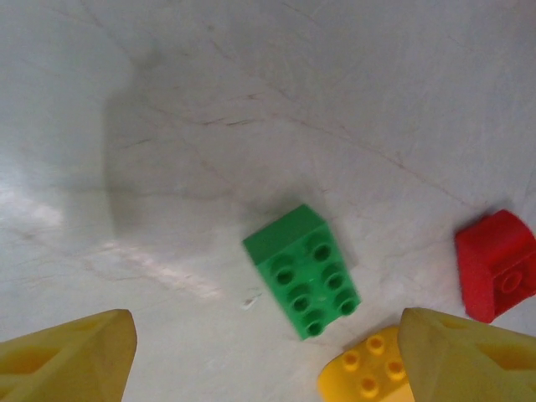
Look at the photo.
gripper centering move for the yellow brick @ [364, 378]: right: 0.050 m, down: 0.079 m
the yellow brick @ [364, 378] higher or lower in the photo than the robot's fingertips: lower
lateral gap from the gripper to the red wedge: right: 0.115 m
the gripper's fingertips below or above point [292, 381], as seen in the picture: above
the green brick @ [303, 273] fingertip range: 0.039 m
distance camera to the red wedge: 0.162 m
